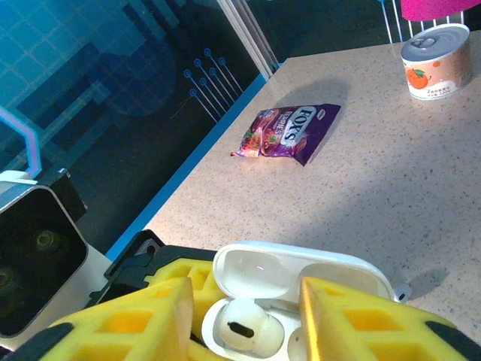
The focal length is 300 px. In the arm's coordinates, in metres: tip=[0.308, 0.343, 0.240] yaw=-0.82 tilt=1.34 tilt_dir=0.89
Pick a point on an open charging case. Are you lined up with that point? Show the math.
Open charging case: pixel (259, 269)
Spot straight below the gripper: (257, 302)
Error right in the image ≈ 0.003 m
Error up in the image ≈ 0.009 m
Image right, in the arm's axes = (cos(yaw), sin(yaw)) = (cos(-0.82), sin(-0.82)) = (0.682, -0.731)
Image up, in the arm's axes = (-sin(yaw), cos(yaw)) = (0.731, 0.682)
Move = error right × image right + error up × image up = 0.003 × (0.682, -0.731) + 0.009 × (0.731, 0.682) = (0.009, 0.004) m
New position = tip + move = (0.308, 0.343) + (0.009, 0.004) = (0.317, 0.347) m
Distance to move = √(0.009² + 0.004²) = 0.010 m
Lined up (within 0.02 m)? 0.010 < 0.02, so yes
